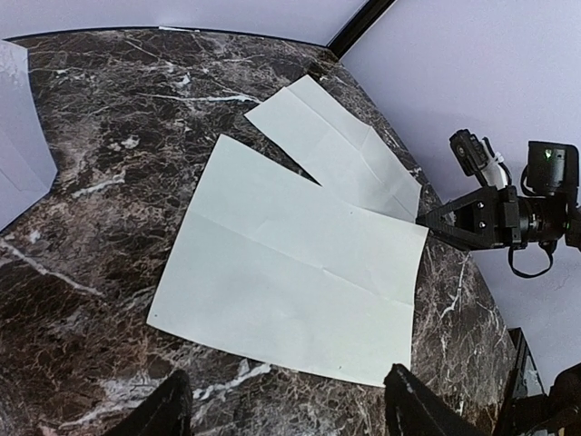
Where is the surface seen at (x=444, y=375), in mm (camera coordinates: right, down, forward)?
(193, 186, 306)

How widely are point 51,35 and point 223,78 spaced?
0.680ft

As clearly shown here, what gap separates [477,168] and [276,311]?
0.911 ft

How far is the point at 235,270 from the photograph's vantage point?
231mm

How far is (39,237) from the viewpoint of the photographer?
0.160 metres

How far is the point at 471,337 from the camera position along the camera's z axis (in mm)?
373

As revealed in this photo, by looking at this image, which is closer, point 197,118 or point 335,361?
point 335,361

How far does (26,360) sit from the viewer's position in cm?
12.4

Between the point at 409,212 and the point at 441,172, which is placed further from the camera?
the point at 441,172

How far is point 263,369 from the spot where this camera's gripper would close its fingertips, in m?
0.126

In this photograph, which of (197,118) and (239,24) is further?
(239,24)

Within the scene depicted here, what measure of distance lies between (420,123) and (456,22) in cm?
21.8

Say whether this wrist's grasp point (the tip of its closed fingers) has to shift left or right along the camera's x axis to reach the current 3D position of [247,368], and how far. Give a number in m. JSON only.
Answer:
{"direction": "left", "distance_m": 0.027}

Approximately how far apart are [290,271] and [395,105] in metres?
0.477

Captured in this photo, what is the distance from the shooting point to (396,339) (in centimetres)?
28.9

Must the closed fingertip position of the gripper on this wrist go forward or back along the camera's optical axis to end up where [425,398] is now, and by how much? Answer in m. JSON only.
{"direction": "back", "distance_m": 0.025}

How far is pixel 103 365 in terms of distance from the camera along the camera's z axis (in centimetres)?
15.1

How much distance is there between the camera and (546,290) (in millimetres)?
449

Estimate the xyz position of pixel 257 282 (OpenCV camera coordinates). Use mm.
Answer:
(-20, 49, 236)

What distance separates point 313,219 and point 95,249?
0.197m

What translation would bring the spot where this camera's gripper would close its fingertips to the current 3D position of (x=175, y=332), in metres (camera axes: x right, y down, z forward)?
(-0.072, 0.020, 0.093)

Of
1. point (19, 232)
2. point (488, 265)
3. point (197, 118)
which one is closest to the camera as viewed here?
point (19, 232)

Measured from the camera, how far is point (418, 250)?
1.248ft

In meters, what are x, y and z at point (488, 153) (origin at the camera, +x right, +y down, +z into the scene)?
(0.243, -0.078, 0.307)

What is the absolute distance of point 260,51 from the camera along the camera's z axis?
0.405 metres

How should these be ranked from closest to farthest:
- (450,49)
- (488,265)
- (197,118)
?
1. (197,118)
2. (450,49)
3. (488,265)

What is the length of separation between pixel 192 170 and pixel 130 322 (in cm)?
13.3
